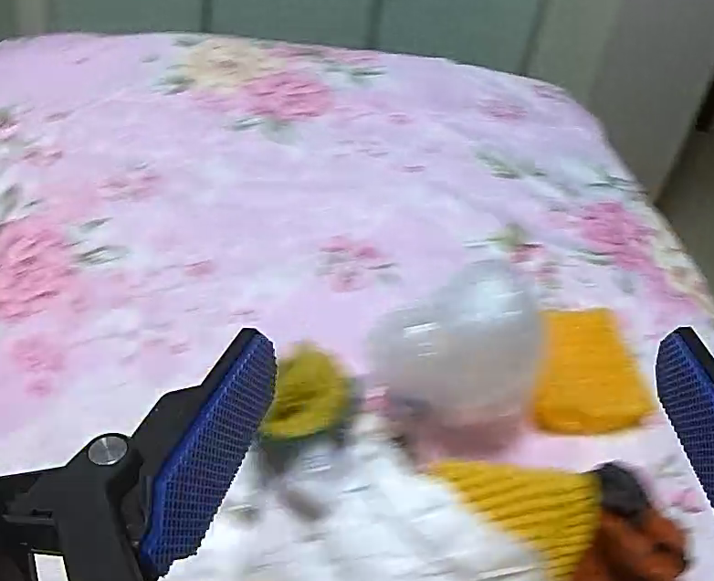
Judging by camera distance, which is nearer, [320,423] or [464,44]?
[320,423]

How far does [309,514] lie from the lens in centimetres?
23.8

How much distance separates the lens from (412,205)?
1.274ft

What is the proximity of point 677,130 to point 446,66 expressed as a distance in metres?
0.811

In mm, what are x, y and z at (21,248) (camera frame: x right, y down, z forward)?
(-213, -16, 309)

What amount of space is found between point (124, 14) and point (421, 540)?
3.758 feet

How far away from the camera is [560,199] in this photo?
40.9 cm

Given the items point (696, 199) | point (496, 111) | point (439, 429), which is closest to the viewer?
point (439, 429)

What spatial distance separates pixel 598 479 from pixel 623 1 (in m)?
0.952

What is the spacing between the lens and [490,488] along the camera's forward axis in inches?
7.71

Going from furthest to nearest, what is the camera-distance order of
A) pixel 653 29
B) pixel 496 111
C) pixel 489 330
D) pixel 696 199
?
pixel 696 199, pixel 653 29, pixel 496 111, pixel 489 330

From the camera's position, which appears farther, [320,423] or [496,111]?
[496,111]

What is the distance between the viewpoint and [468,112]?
0.491 m

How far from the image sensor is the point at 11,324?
27.5cm

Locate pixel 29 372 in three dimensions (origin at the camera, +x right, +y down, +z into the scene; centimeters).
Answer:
(-17.4, 5.0, 26.0)

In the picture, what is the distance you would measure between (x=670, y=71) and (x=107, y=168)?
3.486ft

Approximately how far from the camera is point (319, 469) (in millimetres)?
215

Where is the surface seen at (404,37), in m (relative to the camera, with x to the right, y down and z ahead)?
(0.090, -0.540, 1.123)

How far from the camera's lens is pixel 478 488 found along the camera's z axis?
0.647 ft

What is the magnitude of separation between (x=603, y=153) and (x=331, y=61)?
0.916ft

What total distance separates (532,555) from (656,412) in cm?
14.6

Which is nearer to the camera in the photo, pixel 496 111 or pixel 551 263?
pixel 551 263

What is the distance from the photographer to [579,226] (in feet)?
1.264
